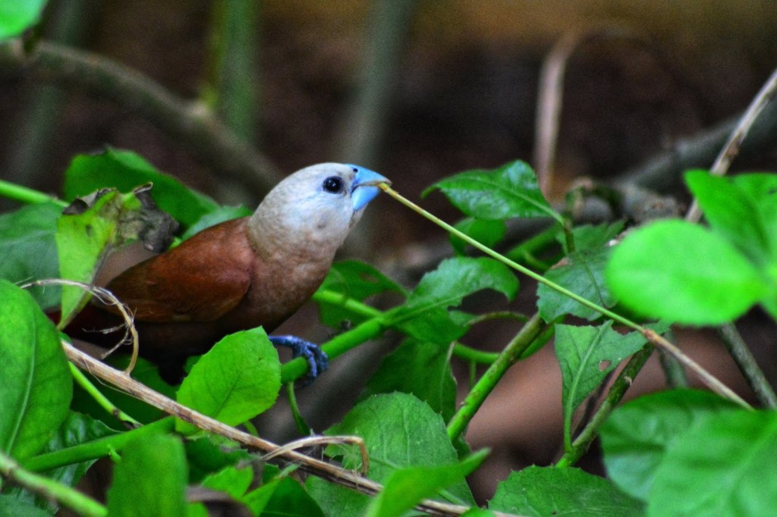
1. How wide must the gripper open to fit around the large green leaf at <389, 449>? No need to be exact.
around 4 centimetres
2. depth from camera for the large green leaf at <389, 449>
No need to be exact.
around 31 centimetres
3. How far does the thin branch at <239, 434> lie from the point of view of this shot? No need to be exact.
around 29 centimetres
